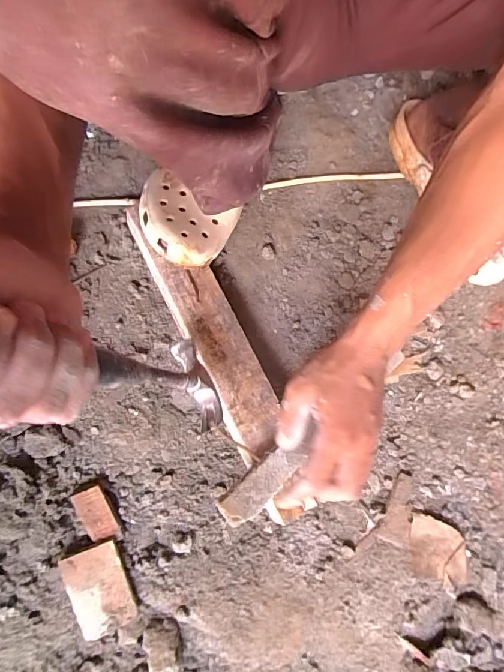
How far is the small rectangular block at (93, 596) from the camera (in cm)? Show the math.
Opposite edges: (83, 551), (113, 632)
Actual span ≈ 9.6 cm
Apparent span = √((113 - 83)² + (632 - 551)²) = 86 px
Focal length ≈ 400 px
Distance = focal length × actual span / apparent span = 400 × 9.6 / 86 = 44.7 cm
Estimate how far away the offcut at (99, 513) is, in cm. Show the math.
Opposite edges: (93, 485), (119, 539)
Actual span ≈ 6.6 cm
Apparent span = √((119 - 93)² + (539 - 485)²) = 60 px
Distance = focal length × actual span / apparent span = 400 × 6.6 / 60 = 44.0 cm
